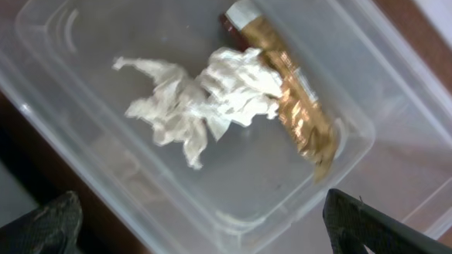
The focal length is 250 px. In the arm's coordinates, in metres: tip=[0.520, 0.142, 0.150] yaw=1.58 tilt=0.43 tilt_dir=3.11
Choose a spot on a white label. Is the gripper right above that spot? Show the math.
White label: pixel (311, 94)
Spot straight below the gripper: (200, 147)
Gap right in the picture ≈ 0.096 m
Gap up in the picture ≈ 0.051 m
Picture right, in the arm's axes = (cos(yaw), sin(yaw)) = (cos(1.58), sin(1.58)) = (-0.009, 1.000)
Picture up, in the arm's axes = (-sin(yaw), cos(yaw)) = (-1.000, -0.009)
Move = gap right × picture right + gap up × picture up = 0.096 × (-0.009, 1.000) + 0.051 × (-1.000, -0.009) = (-0.052, 0.096) m
Goal = tip + move = (0.520, 0.142) + (-0.052, 0.096) = (0.468, 0.238) m
Length of the move = √((-0.052)² + 0.096²) = 0.109 m
Lined up (within 0.02 m)? 0.109 ≥ 0.02, so no
